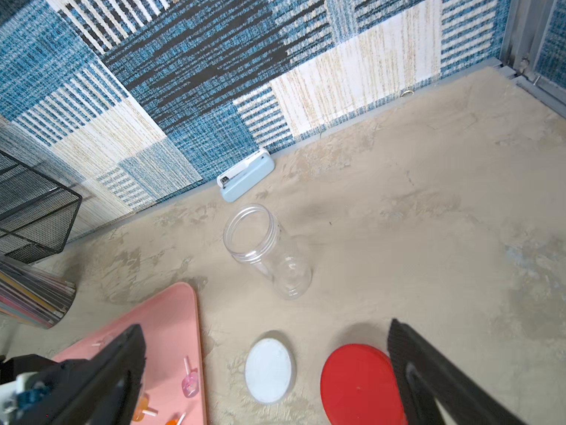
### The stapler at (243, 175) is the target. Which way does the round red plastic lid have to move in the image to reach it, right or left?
left

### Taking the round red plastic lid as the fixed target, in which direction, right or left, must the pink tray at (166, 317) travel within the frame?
right

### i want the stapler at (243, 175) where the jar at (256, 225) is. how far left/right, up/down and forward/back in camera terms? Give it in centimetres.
right 3.1cm; down 6.2cm; back 19.3cm

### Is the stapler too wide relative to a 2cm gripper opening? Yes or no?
yes

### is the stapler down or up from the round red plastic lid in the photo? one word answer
up

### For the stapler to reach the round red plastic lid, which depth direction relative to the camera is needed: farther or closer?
closer

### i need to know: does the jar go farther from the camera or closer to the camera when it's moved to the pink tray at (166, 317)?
farther

